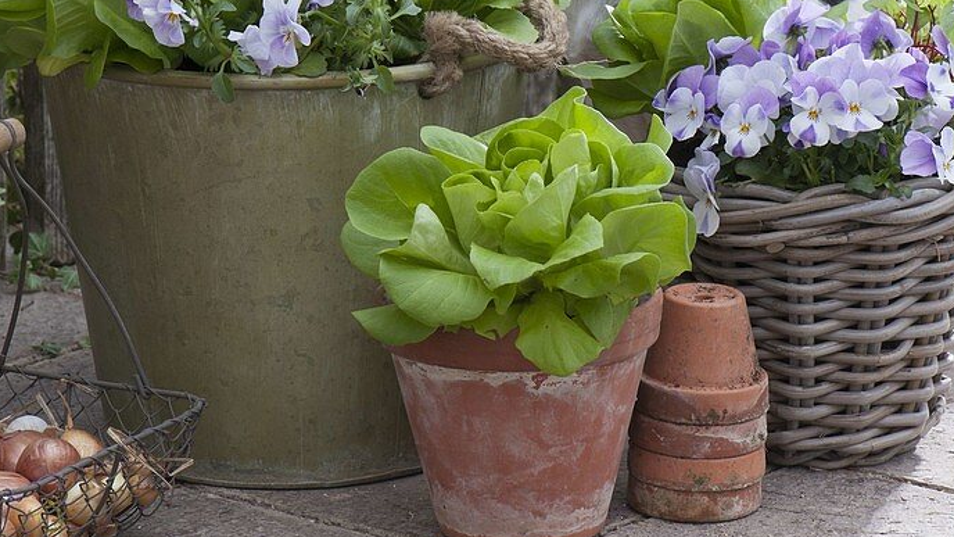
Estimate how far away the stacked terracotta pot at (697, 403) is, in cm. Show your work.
Endpoints: (705, 282), (693, 524)
Physical span ≈ 38.2 cm
Span in pixels = √((705 - 693)² + (524 - 282)²) = 242 px
Focal length ≈ 1750 px
Distance = focal length × physical span / span in pixels = 1750 × 38.2 / 242 = 276.2 cm
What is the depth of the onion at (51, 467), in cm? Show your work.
Endpoints: (63, 439), (30, 483)
Physical span ≈ 7.9 cm
Span in pixels = √((63 - 30)² + (483 - 439)²) = 55 px
Distance = focal length × physical span / span in pixels = 1750 × 7.9 / 55 = 251.4 cm
